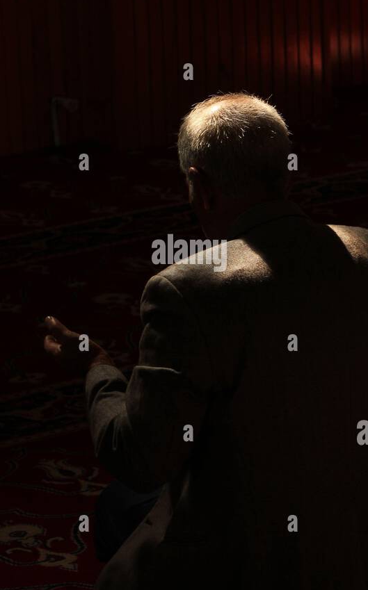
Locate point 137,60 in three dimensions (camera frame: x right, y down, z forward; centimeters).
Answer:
(-22, -113, 652)

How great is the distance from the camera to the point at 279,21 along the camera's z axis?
680cm

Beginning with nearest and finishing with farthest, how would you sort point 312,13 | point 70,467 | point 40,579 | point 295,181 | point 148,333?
point 148,333
point 40,579
point 70,467
point 295,181
point 312,13

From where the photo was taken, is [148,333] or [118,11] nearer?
[148,333]

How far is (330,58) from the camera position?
7.26 meters

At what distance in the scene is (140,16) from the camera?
21.2ft

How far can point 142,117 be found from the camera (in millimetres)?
6632

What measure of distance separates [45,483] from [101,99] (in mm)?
3661

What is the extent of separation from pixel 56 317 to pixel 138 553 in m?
2.09

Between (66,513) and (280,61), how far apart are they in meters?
4.23

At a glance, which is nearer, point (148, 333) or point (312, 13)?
point (148, 333)

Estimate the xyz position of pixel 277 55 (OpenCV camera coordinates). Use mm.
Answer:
(473, -1209, 6849)

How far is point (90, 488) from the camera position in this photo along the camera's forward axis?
3.18 metres

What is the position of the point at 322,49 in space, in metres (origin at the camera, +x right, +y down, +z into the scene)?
(0.71, -1.26, 6.97)

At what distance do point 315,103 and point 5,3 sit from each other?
1711 millimetres

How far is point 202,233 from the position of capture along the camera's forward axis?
529 cm

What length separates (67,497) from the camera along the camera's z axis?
10.3 feet

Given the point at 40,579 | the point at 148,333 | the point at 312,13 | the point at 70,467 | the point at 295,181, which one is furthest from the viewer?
the point at 312,13

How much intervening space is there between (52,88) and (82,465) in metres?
3.63

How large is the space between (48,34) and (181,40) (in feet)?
2.12

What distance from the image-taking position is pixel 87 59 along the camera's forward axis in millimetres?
6576

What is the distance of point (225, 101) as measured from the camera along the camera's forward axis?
2173 mm

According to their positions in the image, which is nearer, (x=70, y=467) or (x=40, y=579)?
(x=40, y=579)
